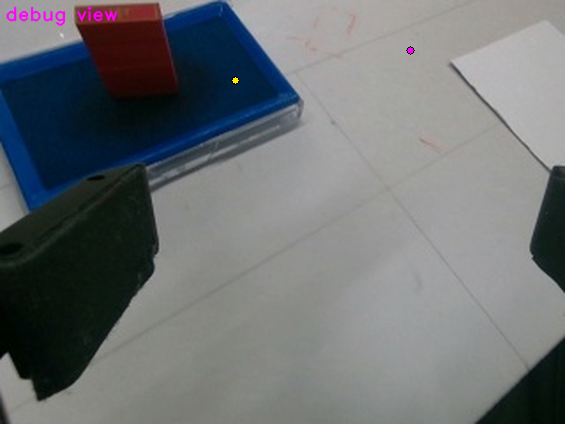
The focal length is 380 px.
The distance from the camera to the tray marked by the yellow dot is 206 mm.
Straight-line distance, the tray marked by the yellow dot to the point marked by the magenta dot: 122 mm.
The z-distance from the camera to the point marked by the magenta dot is 246 mm.
